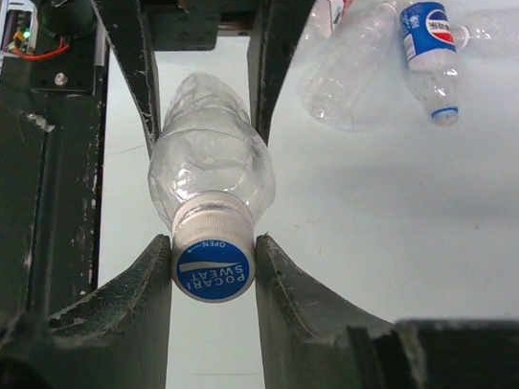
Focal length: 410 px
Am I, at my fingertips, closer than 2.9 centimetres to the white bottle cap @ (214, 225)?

Yep.

